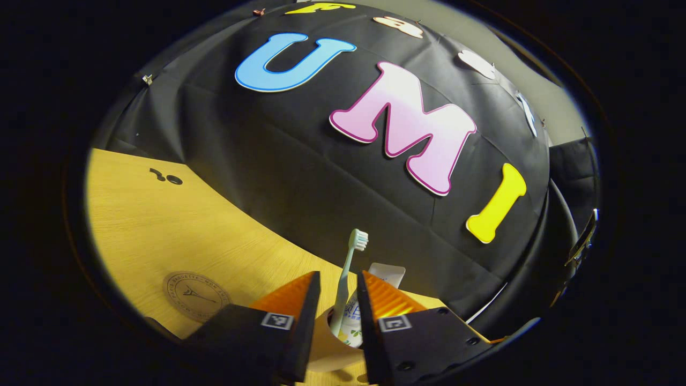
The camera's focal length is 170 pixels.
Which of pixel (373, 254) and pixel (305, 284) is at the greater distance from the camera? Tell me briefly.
Of the two, pixel (373, 254) and pixel (305, 284), the farther is pixel (373, 254).
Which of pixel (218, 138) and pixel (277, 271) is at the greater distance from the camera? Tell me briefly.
Of the two, pixel (218, 138) and pixel (277, 271), the farther is pixel (218, 138).
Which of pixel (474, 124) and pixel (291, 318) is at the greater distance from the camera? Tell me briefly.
Of the two, pixel (474, 124) and pixel (291, 318), the farther is pixel (474, 124).
